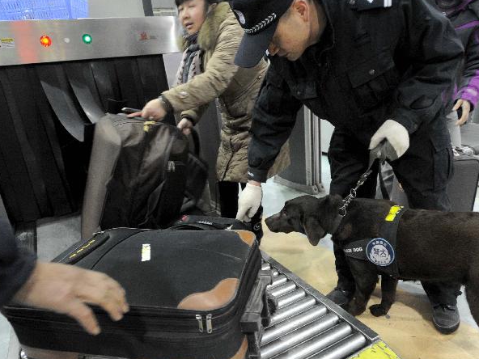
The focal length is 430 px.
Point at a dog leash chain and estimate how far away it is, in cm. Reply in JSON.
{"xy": [353, 192], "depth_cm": 146.4}
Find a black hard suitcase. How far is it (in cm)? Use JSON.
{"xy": [163, 315], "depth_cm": 90.5}
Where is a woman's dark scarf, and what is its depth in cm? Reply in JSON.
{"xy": [190, 60], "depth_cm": 189.6}
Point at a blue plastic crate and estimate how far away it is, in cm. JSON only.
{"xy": [33, 0], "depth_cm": 200.5}
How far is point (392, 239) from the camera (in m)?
1.33
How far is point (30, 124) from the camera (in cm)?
204.7
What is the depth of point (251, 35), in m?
1.19
